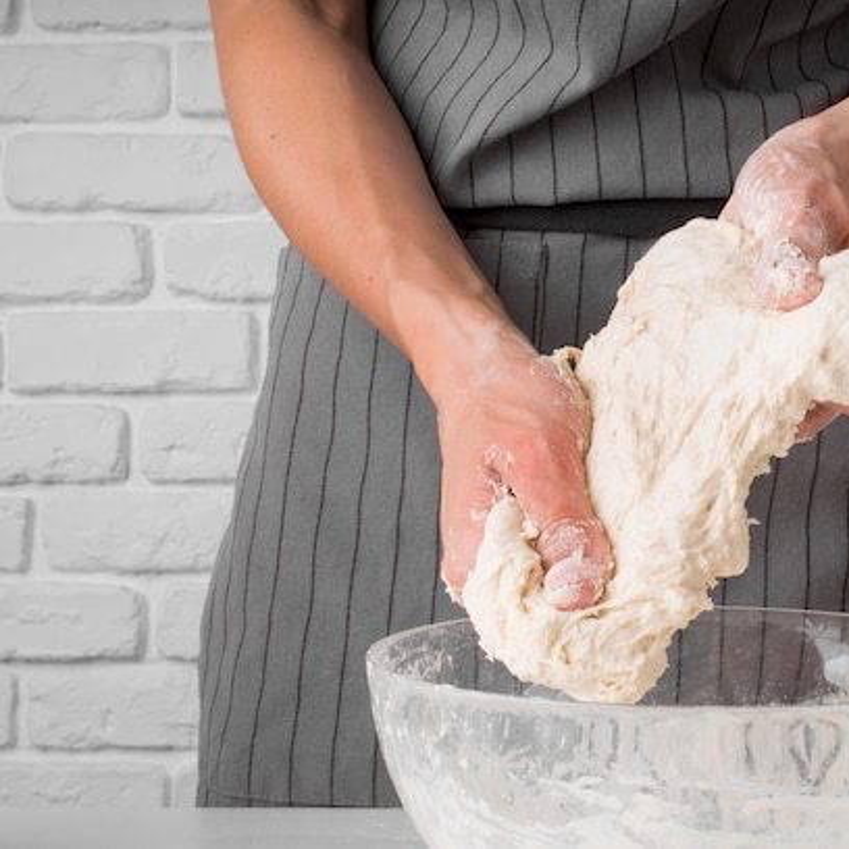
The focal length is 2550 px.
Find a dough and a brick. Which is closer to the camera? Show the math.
Dough: pixel (683, 448), depth ≈ 116.0 cm
Brick: pixel (132, 350), depth ≈ 207.5 cm
Comparison: 116.0 < 207.5
Closer: dough
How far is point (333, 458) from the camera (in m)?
1.485
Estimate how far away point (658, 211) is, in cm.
145.6
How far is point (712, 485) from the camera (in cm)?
115.0
